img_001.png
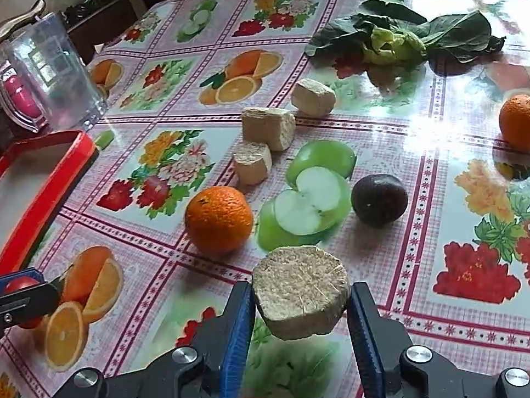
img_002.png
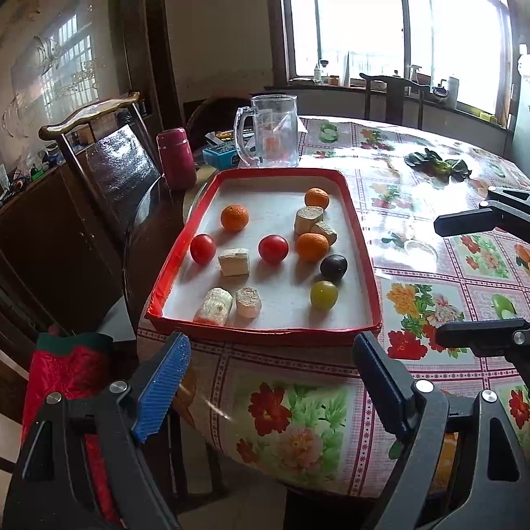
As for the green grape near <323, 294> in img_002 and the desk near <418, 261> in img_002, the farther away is the desk.
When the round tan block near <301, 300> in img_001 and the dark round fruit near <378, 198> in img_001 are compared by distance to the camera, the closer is the round tan block.
